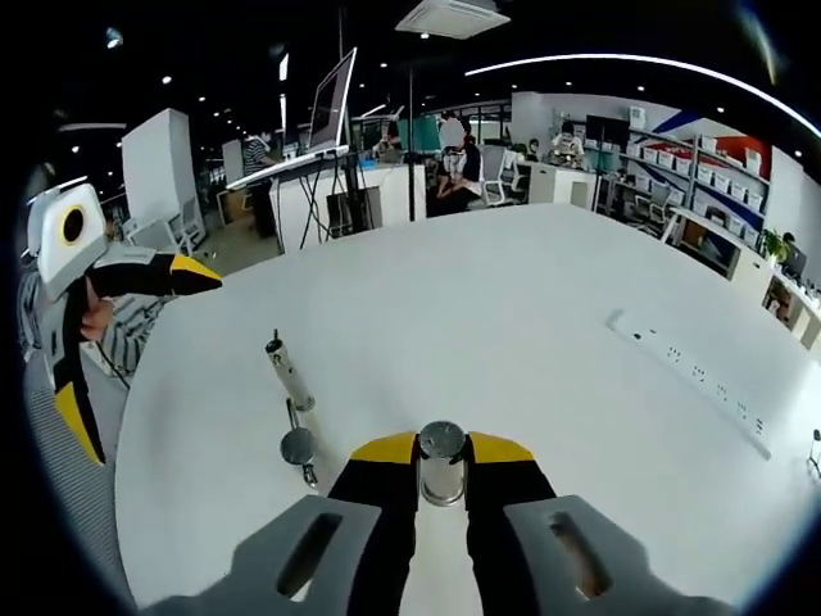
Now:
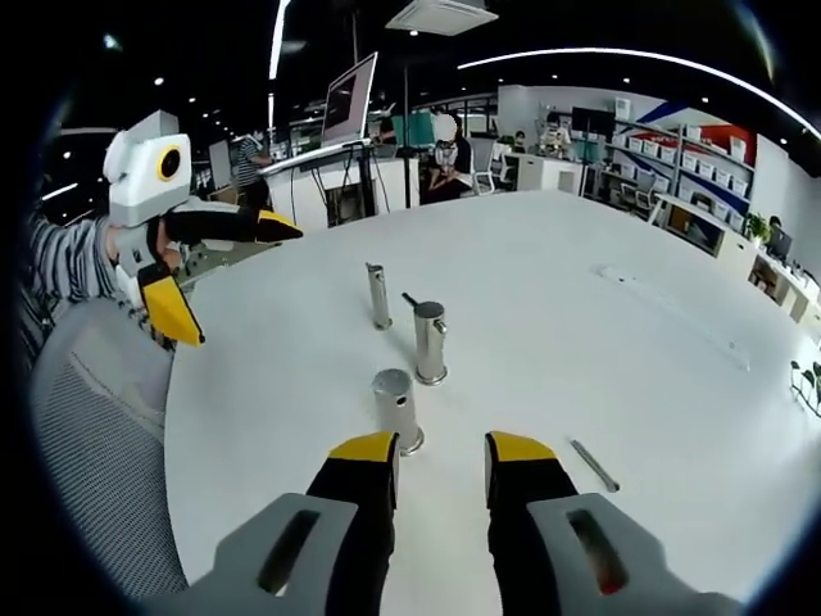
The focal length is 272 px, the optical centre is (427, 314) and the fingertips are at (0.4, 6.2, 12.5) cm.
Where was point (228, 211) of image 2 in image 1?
[142, 261]
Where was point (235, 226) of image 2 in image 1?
[150, 278]
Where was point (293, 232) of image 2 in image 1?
[212, 282]
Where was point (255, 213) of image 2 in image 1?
[168, 263]
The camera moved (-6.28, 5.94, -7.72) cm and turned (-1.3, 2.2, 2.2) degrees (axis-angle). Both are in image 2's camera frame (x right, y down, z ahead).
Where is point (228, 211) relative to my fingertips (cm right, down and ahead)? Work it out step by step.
In image 1: (142, 261)
Lens distortion: too large to triangulate
Depth: about 18.2 cm
Right of the camera: about -17.7 cm
Down from the camera: about -9.2 cm
From the fingertips = (right, down, depth) - fingertips = (-17.7, -9.2, 18.2) - (0.4, 6.2, 12.5) = (-18.1, -15.4, 5.7) cm
Between the fingers? no
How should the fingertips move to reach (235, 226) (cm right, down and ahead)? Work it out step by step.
In image 1: (150, 278)
Lens distortion: too large to triangulate
Depth: about 18.8 cm
Right of the camera: about -17.0 cm
Down from the camera: about -7.8 cm
From the fingertips = (right, down, depth) - fingertips = (-17.0, -7.8, 18.8) - (0.4, 6.2, 12.5) = (-17.4, -14.0, 6.3) cm
Between the fingers? no
